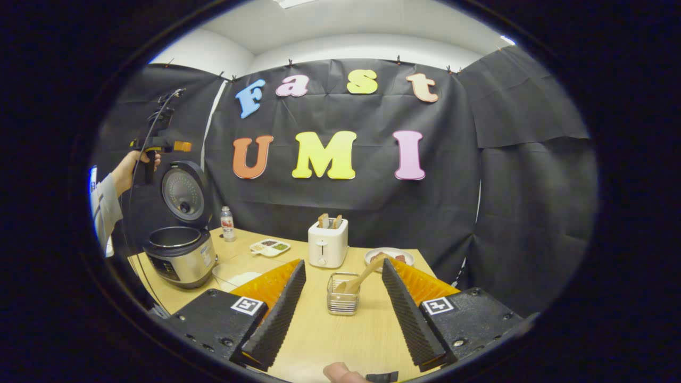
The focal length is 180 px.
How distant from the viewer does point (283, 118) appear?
0.966 meters

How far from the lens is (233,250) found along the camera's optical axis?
2.040 ft

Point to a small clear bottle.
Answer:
(227, 223)

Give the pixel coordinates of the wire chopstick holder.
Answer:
(341, 298)

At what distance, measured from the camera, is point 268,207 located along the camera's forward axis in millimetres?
962

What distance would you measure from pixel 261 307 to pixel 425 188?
92.5cm

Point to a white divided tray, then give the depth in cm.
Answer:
(268,246), 72.0 cm

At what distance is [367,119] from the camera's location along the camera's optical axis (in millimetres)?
915

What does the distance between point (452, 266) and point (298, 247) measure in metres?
0.941

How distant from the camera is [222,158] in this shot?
3.213 ft

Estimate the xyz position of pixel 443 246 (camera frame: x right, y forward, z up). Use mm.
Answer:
(593, 834, -335)

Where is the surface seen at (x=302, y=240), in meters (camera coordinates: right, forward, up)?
(-0.229, 0.946, -0.298)

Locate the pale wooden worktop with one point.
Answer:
[319,330]

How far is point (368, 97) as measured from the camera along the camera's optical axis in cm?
89.4

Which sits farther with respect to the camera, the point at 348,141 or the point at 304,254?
the point at 348,141

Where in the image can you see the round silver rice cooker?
[178, 255]

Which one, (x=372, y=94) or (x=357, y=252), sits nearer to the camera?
(x=357, y=252)

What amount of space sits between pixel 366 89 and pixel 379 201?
0.827m

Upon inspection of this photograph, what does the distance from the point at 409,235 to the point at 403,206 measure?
0.624ft

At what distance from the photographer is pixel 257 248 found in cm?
67.8

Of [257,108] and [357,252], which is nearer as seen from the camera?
[357,252]

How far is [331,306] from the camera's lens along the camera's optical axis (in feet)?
1.077

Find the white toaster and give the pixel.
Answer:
(327, 245)
